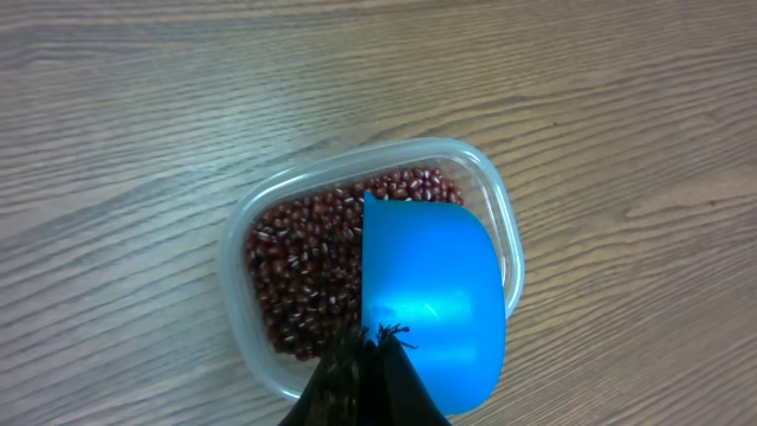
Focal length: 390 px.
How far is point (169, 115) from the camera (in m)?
0.24
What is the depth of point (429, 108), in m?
0.29
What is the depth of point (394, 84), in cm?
28.2
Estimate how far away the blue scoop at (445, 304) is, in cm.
11.6
